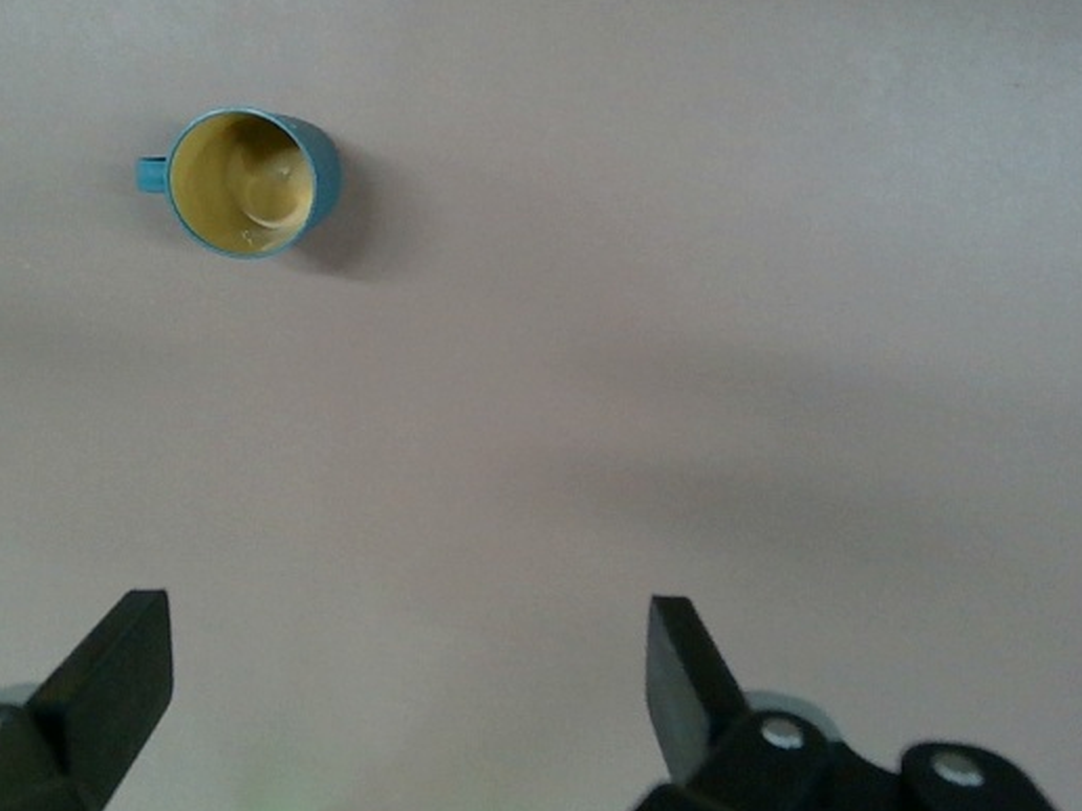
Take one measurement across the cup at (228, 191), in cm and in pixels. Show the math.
True span ≈ 8.8 cm
Edges: (189, 231), (300, 120)
Span in pixels = √((300 − 189)² + (231 − 120)²) = 157 px
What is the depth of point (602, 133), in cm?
52.0
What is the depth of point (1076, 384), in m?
0.549
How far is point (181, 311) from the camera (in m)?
0.555
